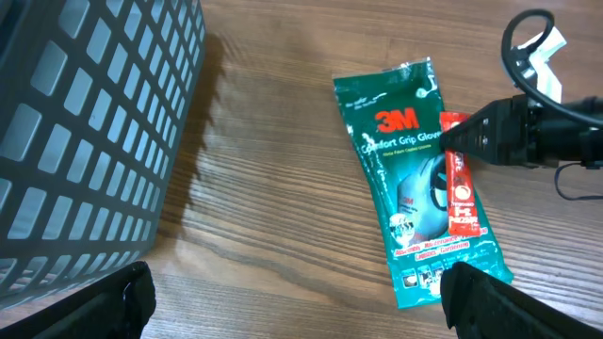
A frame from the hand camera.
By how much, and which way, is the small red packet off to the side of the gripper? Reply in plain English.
Should be 187mm to the right.

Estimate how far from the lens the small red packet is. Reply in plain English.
351mm.

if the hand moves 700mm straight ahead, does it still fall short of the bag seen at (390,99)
no

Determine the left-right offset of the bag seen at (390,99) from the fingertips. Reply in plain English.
Around 115mm to the right.

